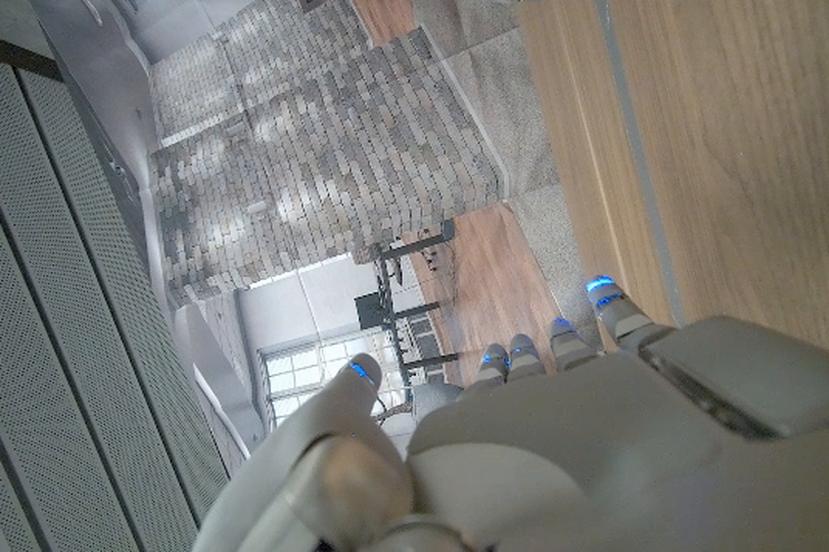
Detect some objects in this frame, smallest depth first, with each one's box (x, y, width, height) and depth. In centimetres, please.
- black metal rack: [370, 220, 89, 167], 64.3 cm
- window: [260, 329, 145, 96], 70.7 cm

